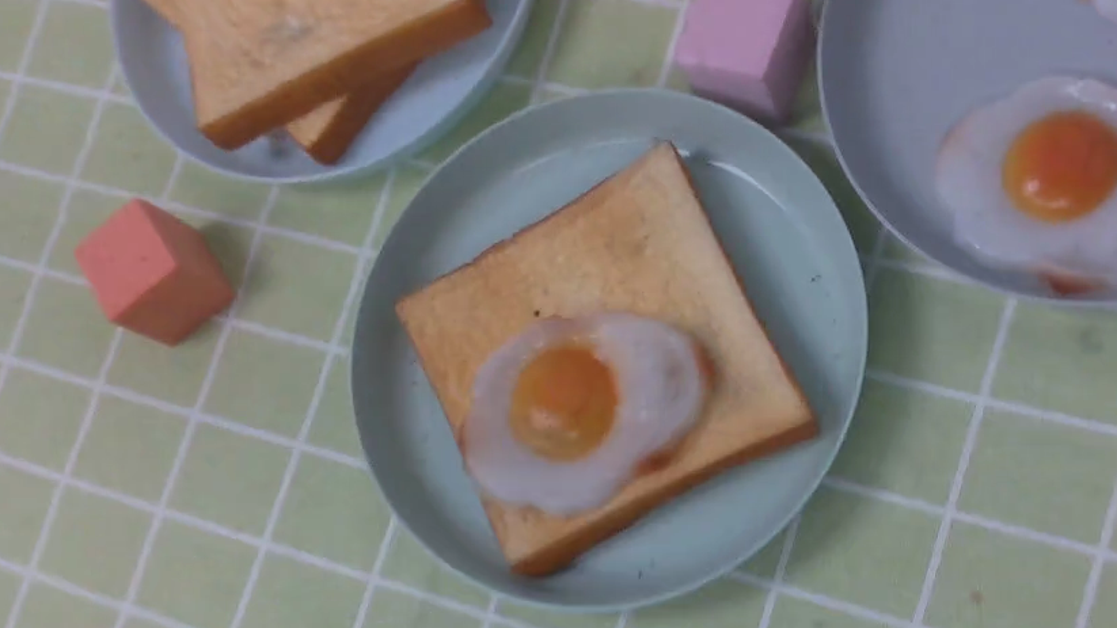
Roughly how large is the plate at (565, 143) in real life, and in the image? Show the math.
Physical span ~ 18.3 cm
Edges: (489, 588), (728, 110)
Span in the image = sqrt((728 - 489)**2 + (588 - 110)**2) = 534 px
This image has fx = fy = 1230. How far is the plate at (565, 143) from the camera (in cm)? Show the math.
Depth = focal length * physical span / span in the image = 1230 * 18.3 / 534 = 42.2 cm
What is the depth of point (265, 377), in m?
0.48
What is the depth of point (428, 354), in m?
0.44
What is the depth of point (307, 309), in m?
0.48
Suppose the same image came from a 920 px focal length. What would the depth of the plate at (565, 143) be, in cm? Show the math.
Depth = focal length * physical span / span in the image = 920 * 18.3 / 534 = 31.5 cm
